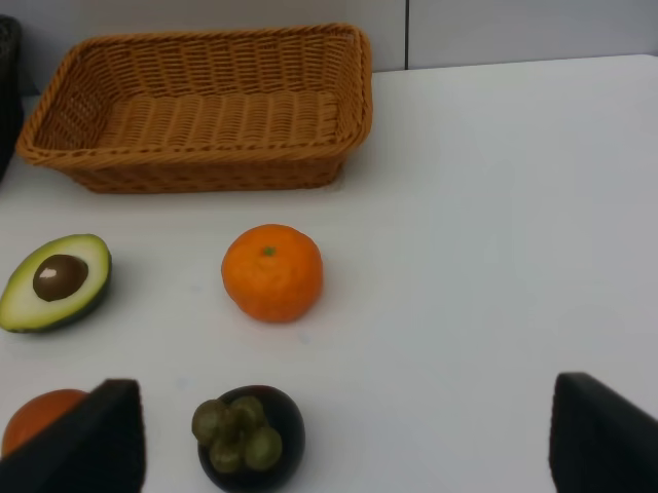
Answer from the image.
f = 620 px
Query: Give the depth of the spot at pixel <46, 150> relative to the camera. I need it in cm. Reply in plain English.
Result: That's 53.1 cm.
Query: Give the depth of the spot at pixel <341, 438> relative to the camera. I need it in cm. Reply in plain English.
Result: Around 39.5 cm.
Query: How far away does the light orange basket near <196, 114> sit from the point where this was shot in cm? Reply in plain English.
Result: Looks like 65.6 cm.
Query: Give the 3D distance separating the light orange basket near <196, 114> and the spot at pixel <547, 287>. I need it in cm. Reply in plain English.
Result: Approximately 39.7 cm.
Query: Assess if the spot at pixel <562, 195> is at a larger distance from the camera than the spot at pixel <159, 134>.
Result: No.
